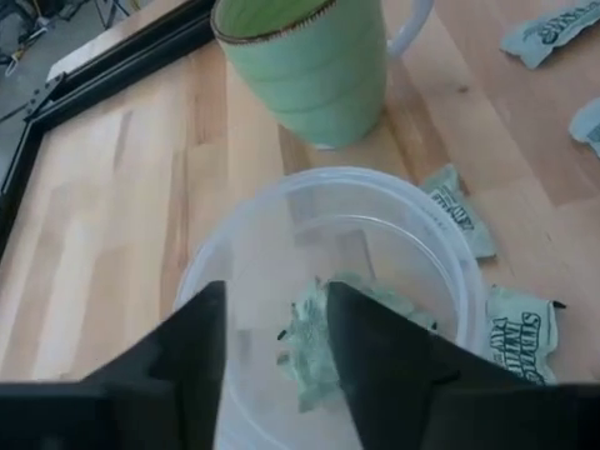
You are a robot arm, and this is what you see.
how much sideways and how much vertical for the gripper to target the green mug seen at column 305, row 48
Aligning the claw with the green mug seen at column 305, row 48 in the gripper frame takes 0.8 in to the right and 2.8 in up.
side-to-side offset of the green packet seen at column 441, row 185 from fingertips
I need to move sideways to line up with the green packet seen at column 441, row 185, and the move is 3.9 in to the right.
Report the distance the green mug seen at column 305, row 48 lies ahead of the fingertips along the gripper's heading.
To be level with the green mug seen at column 305, row 48, the gripper must still advance 4.6 in.
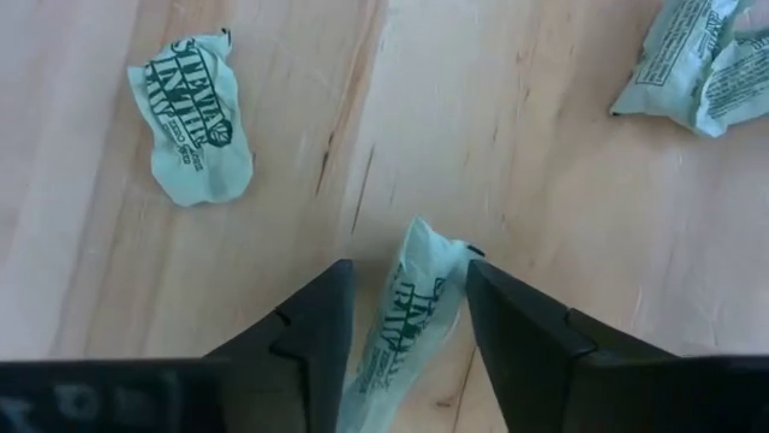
how much sideways and how much vertical for the gripper to target the packet seen at column 183, row 84
Aligning the claw with the packet seen at column 183, row 84 in the gripper frame takes 2.5 in to the left and 2.0 in up.
Report the distance the packet seen at column 183, row 84 lies ahead of the fingertips along the gripper's heading.
To be level with the packet seen at column 183, row 84, the gripper must still advance 0.4 in.
